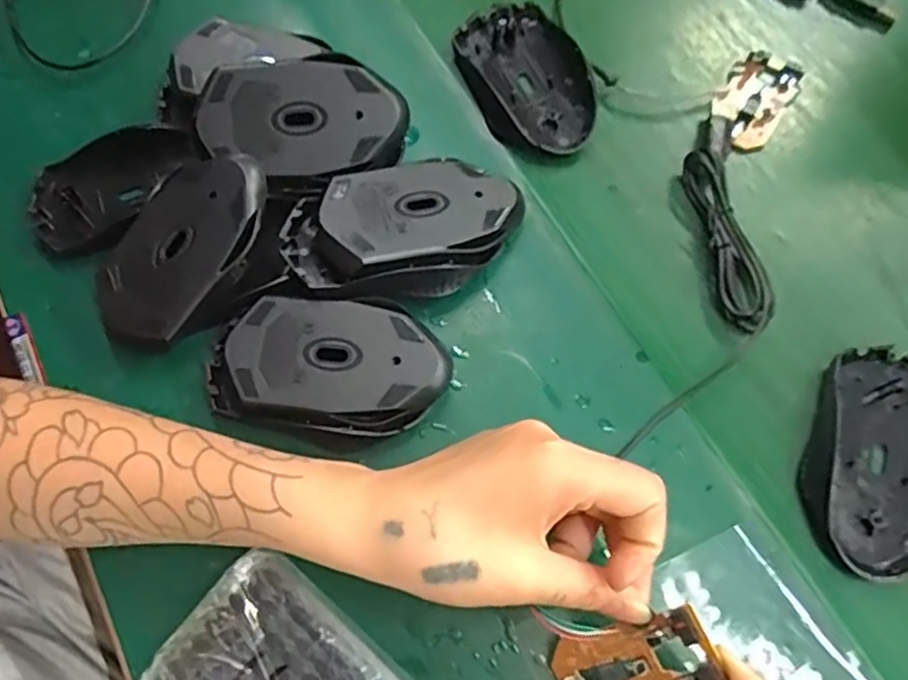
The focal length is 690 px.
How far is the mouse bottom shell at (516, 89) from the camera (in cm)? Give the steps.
Edge pixels: (492, 7), (571, 156)
True span ≈ 10.2 cm
Span in pixels = √((571 − 492)² + (156 − 7)²) = 169 px
Distance from the camera = focal length × true span ÷ span in pixels = 690 × 10.2 ÷ 169 = 41.6 cm
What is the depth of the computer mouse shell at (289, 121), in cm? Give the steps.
Edge pixels: (196, 138), (409, 110)
True span ≈ 11.7 cm
Span in pixels = √((409 − 196)² + (138 − 110)²) = 215 px
Distance from the camera = focal length × true span ÷ span in pixels = 690 × 11.7 ÷ 215 = 37.5 cm
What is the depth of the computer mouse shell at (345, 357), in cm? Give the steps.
Edge pixels: (214, 349), (450, 380)
True span ≈ 12.1 cm
Span in pixels = √((450 − 214)² + (380 − 349)²) = 238 px
Distance from the camera = focal length × true span ÷ span in pixels = 690 × 12.1 ÷ 238 = 35.1 cm
